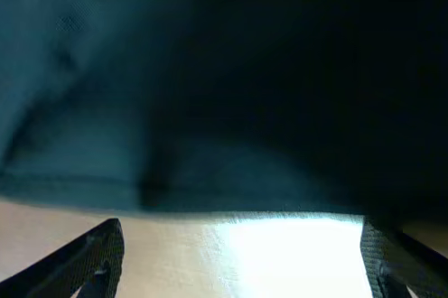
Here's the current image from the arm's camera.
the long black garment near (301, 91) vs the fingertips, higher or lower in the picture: Higher
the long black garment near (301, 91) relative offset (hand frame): Right by 19 mm / up by 45 mm / forward by 18 mm
